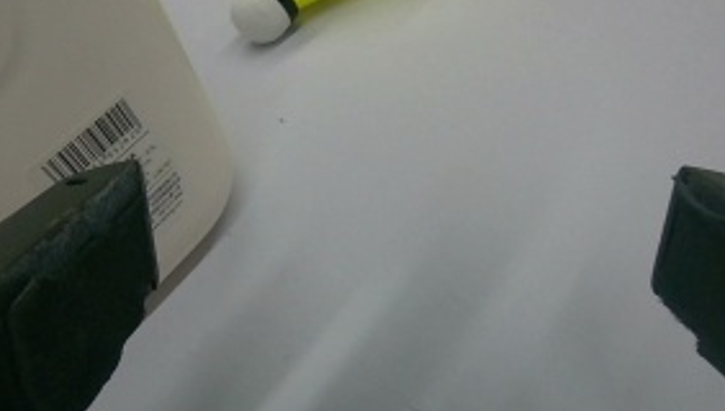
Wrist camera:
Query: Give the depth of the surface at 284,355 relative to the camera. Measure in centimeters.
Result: Roughly 14.8cm.
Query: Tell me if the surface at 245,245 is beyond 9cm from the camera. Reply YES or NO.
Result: YES.
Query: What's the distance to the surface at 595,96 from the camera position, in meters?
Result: Roughly 0.185m.
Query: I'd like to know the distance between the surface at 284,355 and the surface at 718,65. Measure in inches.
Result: Roughly 6.5in.
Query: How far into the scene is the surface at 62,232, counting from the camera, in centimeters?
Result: Roughly 7.4cm.
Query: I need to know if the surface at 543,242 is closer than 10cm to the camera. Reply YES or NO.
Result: NO.
